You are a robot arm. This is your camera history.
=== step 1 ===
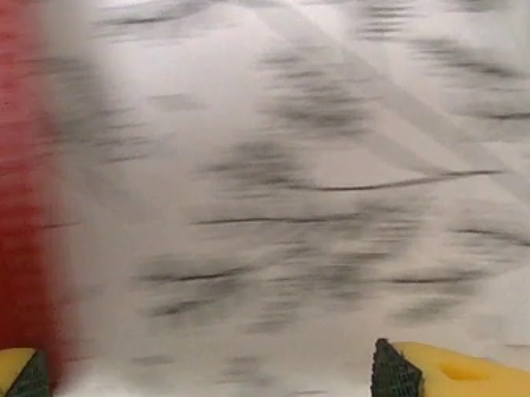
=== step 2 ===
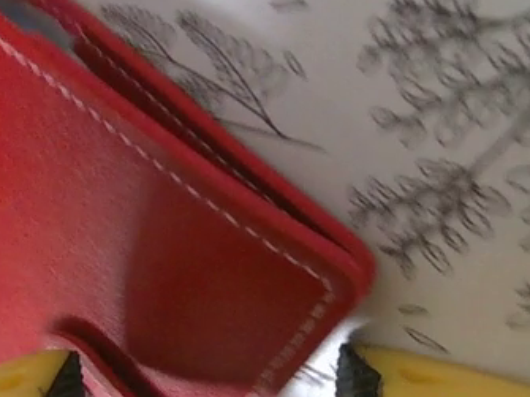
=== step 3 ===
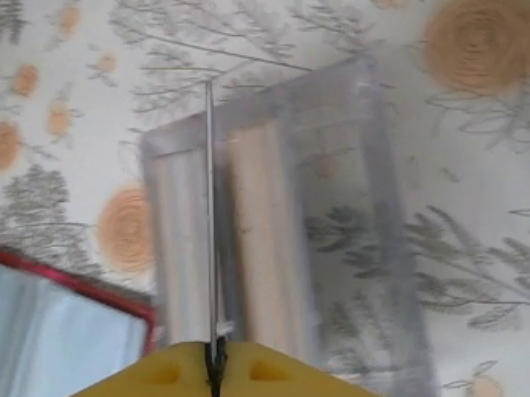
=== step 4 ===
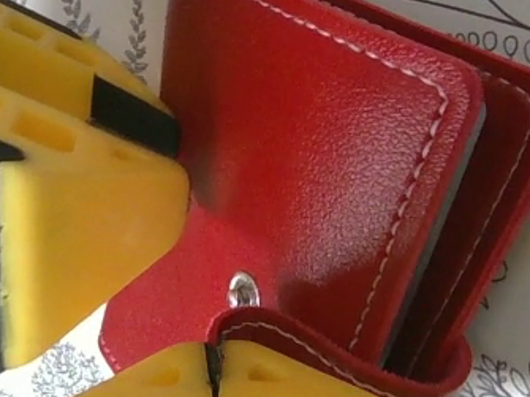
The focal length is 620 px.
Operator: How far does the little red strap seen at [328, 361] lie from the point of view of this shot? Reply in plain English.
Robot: It's 3.5 inches away.
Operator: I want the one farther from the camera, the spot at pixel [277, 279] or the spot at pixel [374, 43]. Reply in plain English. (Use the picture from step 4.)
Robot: The spot at pixel [277, 279], it's more distant.
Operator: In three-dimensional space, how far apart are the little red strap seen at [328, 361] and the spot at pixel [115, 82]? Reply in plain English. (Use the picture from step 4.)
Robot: Roughly 2.9 inches in a straight line.
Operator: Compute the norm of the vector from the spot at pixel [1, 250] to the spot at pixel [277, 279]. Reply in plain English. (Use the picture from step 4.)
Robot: Estimated: 1.8 inches.
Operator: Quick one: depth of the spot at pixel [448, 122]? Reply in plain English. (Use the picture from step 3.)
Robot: About 9.5 inches.
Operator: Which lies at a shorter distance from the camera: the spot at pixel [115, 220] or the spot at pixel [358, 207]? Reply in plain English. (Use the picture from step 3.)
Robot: Going with the spot at pixel [358, 207].
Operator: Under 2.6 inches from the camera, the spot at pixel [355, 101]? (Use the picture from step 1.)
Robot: No.
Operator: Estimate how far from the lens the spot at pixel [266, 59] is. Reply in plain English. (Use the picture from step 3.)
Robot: Looks like 10.9 inches.
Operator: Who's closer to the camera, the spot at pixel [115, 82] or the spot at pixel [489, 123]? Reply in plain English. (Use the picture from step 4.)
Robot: The spot at pixel [489, 123] is nearer the lens.
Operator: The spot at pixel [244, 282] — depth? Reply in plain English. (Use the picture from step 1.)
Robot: It's roughly 4.2 inches from the lens.
